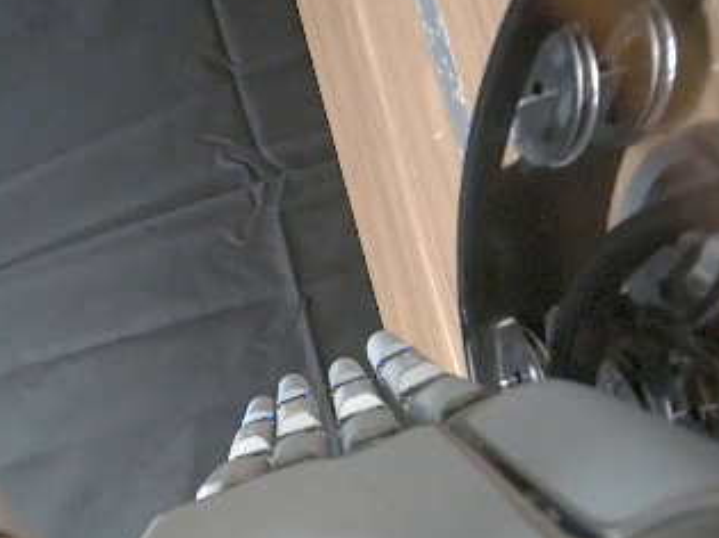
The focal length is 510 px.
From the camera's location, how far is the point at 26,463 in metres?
0.43

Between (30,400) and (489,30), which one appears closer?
(489,30)

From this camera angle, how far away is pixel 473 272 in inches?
7.30

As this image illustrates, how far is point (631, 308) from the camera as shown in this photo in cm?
13.7

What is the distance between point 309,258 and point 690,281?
0.41 m

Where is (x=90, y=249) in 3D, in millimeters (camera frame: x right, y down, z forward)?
(-279, -22, 484)

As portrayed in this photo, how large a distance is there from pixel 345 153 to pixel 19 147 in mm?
348

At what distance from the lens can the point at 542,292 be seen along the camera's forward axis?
7.48 inches

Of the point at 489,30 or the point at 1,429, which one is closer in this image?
the point at 489,30

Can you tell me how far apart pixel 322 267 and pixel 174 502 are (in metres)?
0.26

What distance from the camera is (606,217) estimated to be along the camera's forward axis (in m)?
0.17

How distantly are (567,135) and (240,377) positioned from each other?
39.2 cm

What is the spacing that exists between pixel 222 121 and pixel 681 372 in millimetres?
469

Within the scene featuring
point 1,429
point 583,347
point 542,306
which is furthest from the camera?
point 1,429

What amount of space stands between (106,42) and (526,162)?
0.52 metres

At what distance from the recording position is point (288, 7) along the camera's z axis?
1.829 feet

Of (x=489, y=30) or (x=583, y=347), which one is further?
(x=489, y=30)

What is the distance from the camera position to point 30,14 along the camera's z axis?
1.713ft

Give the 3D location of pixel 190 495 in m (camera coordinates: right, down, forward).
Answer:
(-0.162, 0.204, 0.455)

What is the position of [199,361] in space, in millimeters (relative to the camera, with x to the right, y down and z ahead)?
(-158, 84, 480)

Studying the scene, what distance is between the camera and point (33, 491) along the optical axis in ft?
1.41

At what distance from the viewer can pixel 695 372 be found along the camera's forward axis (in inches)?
5.69

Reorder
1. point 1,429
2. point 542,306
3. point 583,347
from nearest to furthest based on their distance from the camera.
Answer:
point 583,347, point 542,306, point 1,429
